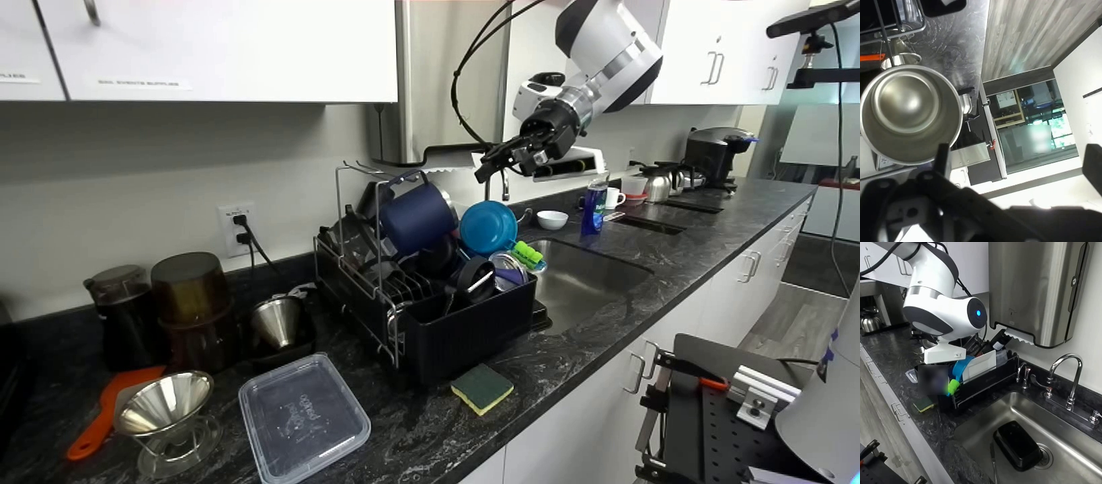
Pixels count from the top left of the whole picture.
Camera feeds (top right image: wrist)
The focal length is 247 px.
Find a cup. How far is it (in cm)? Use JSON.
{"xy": [907, 114], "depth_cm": 27.7}
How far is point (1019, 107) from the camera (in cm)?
566.0
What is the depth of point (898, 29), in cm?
35.6
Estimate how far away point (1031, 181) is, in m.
5.007
